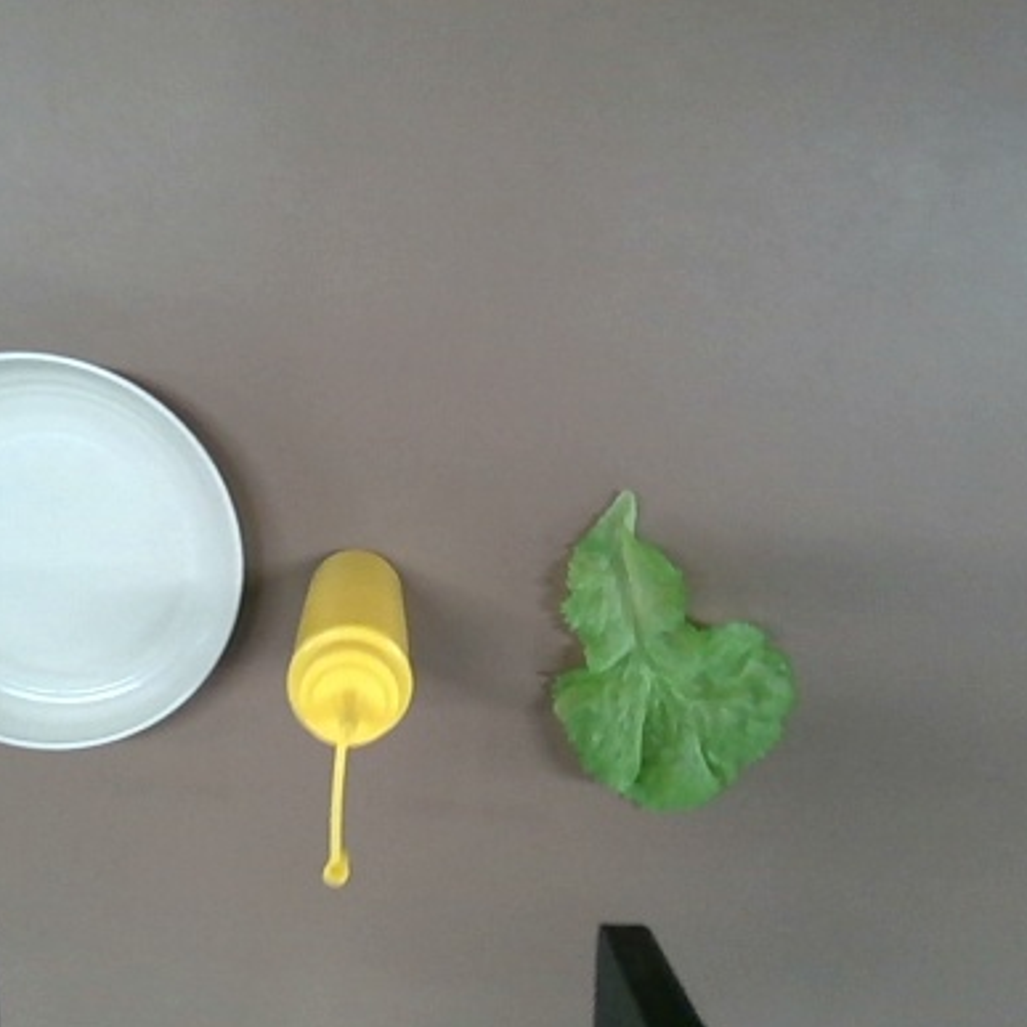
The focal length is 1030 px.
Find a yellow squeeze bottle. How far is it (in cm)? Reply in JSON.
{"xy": [351, 675], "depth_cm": 37.7}
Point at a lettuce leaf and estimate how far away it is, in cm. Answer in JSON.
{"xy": [675, 701], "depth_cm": 52.4}
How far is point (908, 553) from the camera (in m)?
0.517
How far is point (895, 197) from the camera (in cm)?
47.3
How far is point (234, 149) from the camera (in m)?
0.471
